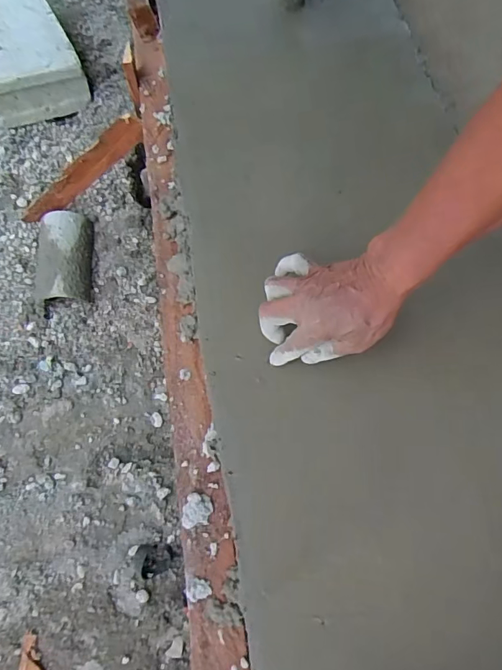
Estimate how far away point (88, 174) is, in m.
0.795
